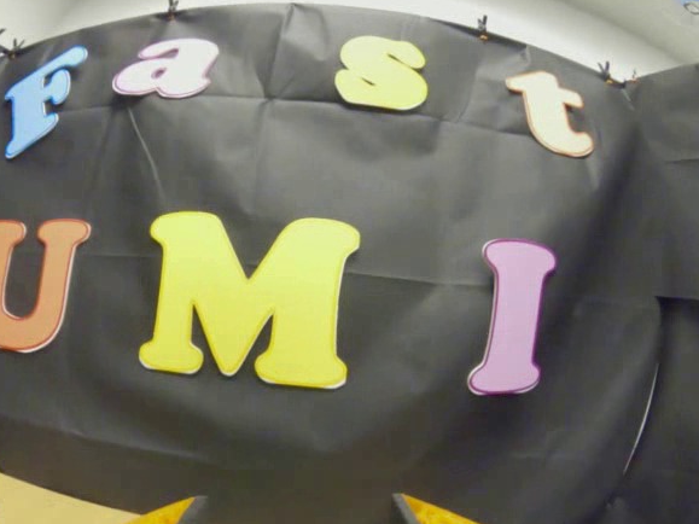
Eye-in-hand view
Q1. Find out if point (192,364) is farther than 40 inches from the camera
A1. Nope.

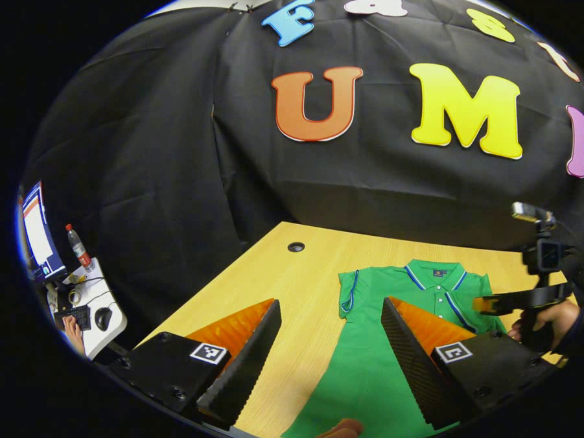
Q2. Find out if point (391,107) is farther than 7.8 inches from the camera
A2. Yep.

